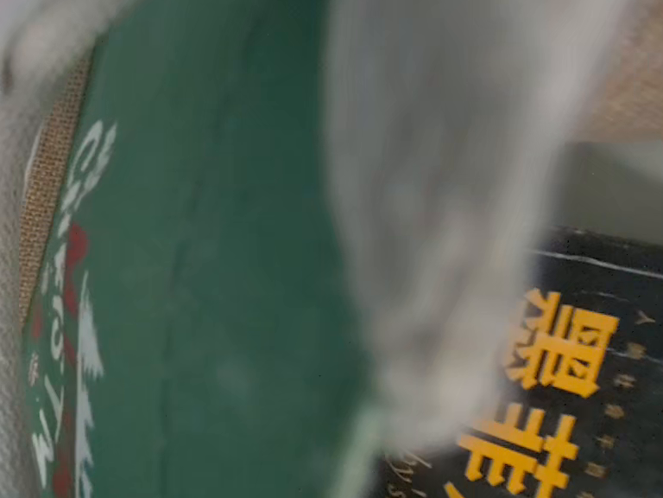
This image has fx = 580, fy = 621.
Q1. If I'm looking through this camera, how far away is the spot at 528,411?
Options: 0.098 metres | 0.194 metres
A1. 0.194 metres

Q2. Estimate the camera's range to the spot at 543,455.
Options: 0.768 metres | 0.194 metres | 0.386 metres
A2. 0.194 metres

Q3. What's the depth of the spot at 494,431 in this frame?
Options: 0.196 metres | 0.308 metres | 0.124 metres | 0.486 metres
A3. 0.196 metres

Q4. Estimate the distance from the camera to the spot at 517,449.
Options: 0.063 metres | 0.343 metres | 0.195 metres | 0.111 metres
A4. 0.195 metres

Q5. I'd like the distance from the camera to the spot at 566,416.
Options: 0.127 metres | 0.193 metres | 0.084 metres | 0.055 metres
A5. 0.193 metres

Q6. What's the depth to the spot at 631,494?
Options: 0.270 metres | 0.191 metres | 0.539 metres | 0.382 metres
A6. 0.191 metres

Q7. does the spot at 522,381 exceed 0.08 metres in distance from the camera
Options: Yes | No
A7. Yes

